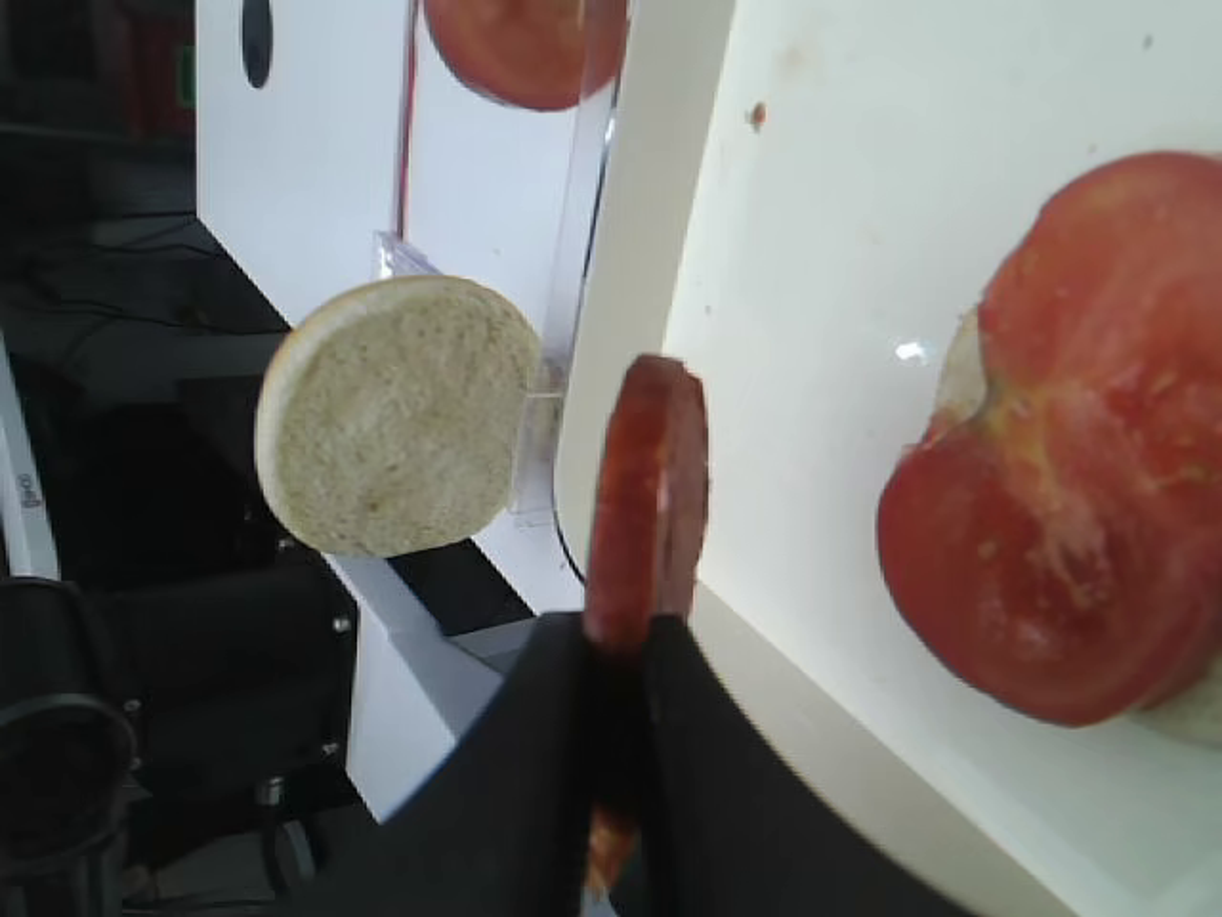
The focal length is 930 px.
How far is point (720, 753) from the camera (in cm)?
8.4
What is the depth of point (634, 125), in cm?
23.0
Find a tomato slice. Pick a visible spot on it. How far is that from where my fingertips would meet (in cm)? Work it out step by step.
Where the fingertips would meet: pixel (614, 687), depth ~ 11.9 cm
Tomato slice: pixel (1070, 537), depth ~ 14.5 cm
Forward = object depth - fingertip depth = 14.5 - 11.9 = 2.6 cm
Right of the fingertips ~ 7.0 cm
Down from the fingertips ~ -1.6 cm
Total distance = sqrt(forward**2 + right**2 + down**2) = sqrt(2.6**2 + 7.0**2 + (-1.6)**2) = 7.6 cm
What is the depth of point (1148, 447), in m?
0.135
